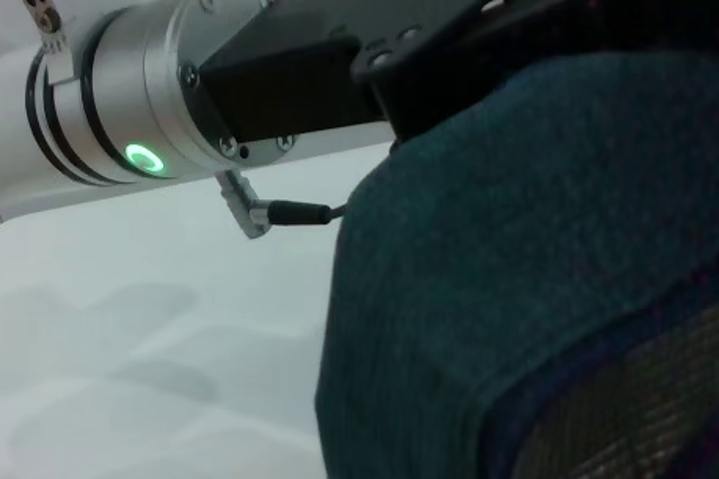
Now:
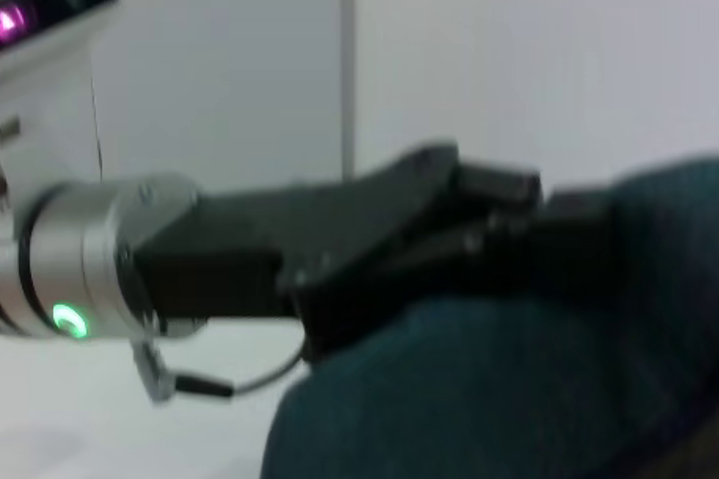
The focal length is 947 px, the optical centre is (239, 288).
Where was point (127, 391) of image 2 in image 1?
[235, 246]
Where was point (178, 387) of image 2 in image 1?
[272, 219]
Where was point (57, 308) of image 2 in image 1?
[130, 147]
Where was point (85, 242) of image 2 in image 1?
[147, 68]
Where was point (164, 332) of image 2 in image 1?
[245, 157]
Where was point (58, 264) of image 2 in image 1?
[123, 97]
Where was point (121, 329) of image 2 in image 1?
[200, 159]
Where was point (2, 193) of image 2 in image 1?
[56, 28]
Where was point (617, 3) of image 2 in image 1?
out of view
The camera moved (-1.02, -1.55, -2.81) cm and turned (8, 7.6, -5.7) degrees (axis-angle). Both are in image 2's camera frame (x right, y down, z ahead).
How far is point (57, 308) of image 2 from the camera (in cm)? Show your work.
Same point in image 1: (130, 147)
Lens distortion: small
With the camera's turn undone = (130, 147) rotated by (-8, -7.6, 5.7) degrees = (10, 262)
Parallax in x = 10 - 57 = -47 px
Pixels from centre = 10 - 239 = -229 px
Depth = (focal length × move right - pixels from centre × move ahead) / parallax = (947 × (-1.02) - (-229) × (-2.81)) / (-47) = (-965.94 - 643.49) / (-47) = -1609.43 / (-47) = 34.2 cm
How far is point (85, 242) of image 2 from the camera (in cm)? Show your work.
Same point in image 1: (147, 68)
Lens distortion: small
With the camera's turn undone = (147, 68) rotated by (-8, -7.6, 5.7) degrees = (37, 187)
Parallax in y = 187 - 242 = -55 px
Pixels from centre = 187 - 288 = -101 px
Depth = (focal length × move down - pixels from centre × move ahead) / parallax = (947 × (-1.55) - (-101) × (-2.81)) / (-55) = (-1467.85 - 283.81) / (-55) = -1751.66 / (-55) = 31.8 cm
